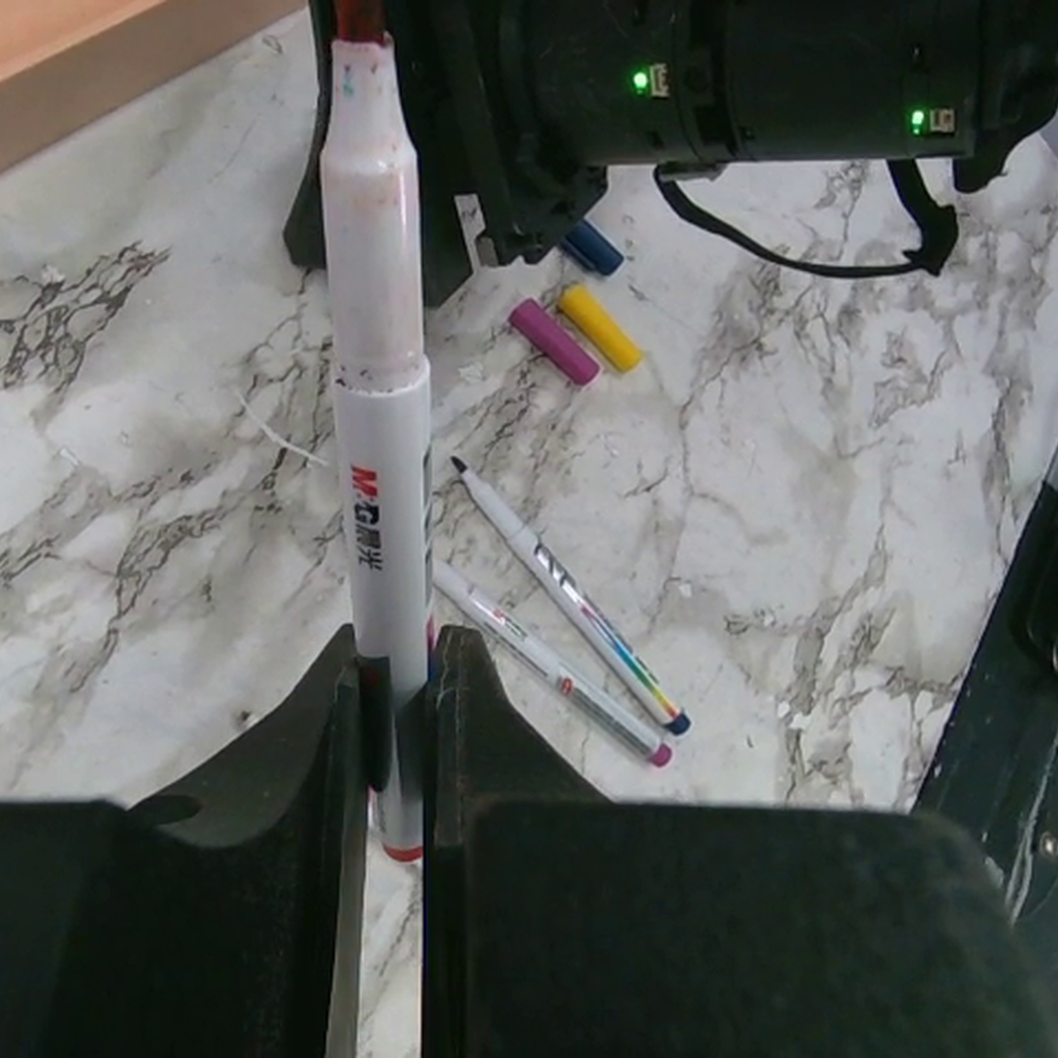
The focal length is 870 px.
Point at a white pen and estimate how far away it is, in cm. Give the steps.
Position in the image: (521, 538)
Edge pixels: (453, 459), (685, 733)
Size in the image = √((685 − 453)² + (733 − 459)²) = 359 px
Actual size ≈ 13.4 cm
Distance = focal length × actual size / size in the image = 870 × 13.4 / 359 = 32.5 cm
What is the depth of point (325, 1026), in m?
0.07
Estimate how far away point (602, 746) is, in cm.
31.8
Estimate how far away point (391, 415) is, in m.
0.09
